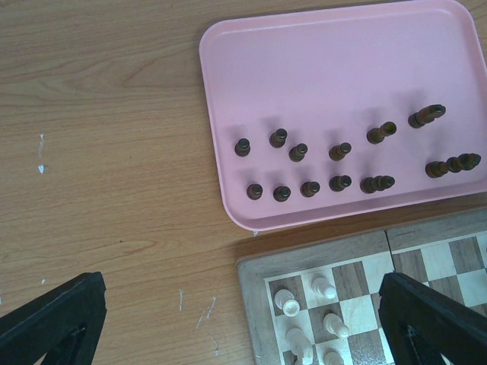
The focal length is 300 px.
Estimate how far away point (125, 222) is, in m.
0.29
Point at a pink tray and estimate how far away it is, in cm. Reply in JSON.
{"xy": [325, 75], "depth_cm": 31.9}
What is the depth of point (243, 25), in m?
0.32
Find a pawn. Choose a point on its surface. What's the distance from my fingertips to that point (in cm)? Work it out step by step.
Where the fingertips would meet: pixel (242, 291), depth ≈ 9.5 cm
Pawn: pixel (333, 325), depth ≈ 25.0 cm
Ahead = object depth − fingertip depth = 25.0 − 9.5 = 15.5 cm
Right of the fingertips ≈ 7.8 cm
Down from the fingertips ≈ 8.5 cm
Distance = √(ahead² + right² + down²) = √(15.5² + 7.8² + 8.5²) = 19.3 cm
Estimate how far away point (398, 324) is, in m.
0.08
